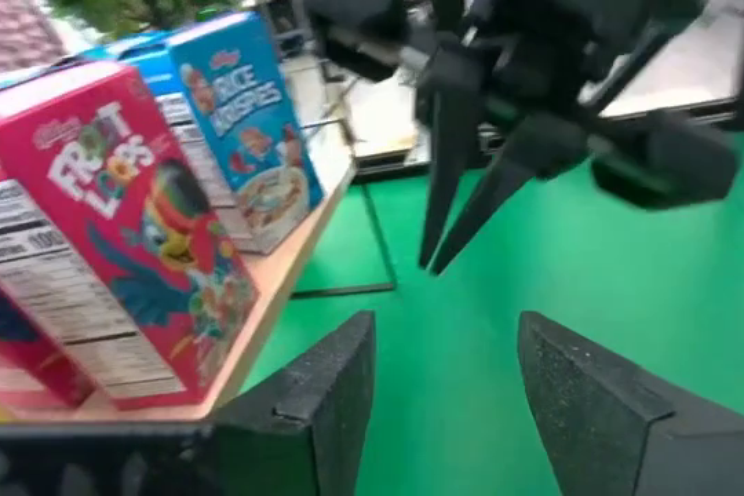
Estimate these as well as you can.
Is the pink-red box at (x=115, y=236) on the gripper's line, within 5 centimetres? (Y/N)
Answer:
N
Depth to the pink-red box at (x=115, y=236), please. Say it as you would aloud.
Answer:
fifteen centimetres
